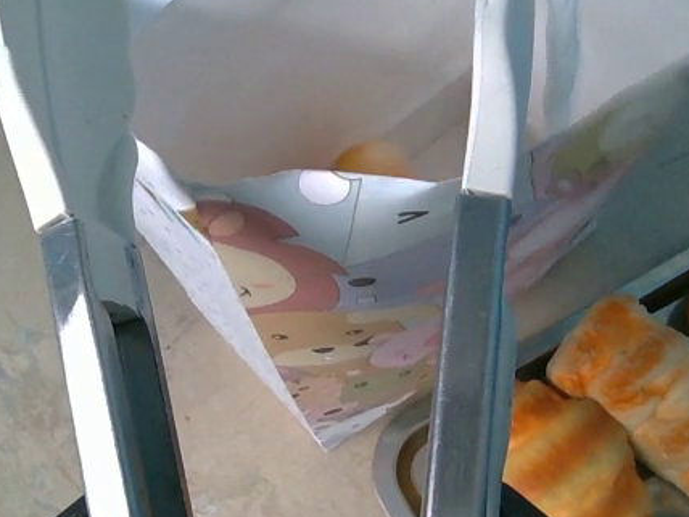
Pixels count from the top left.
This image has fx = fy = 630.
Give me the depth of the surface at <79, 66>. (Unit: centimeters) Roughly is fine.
Roughly 10 centimeters.
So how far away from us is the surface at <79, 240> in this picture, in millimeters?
Close to 86 millimeters.
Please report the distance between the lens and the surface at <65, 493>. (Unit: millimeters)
Estimated at 355 millimeters.
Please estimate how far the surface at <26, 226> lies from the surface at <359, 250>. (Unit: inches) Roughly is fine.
About 15 inches apart.
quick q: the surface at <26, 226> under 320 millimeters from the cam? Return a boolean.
false
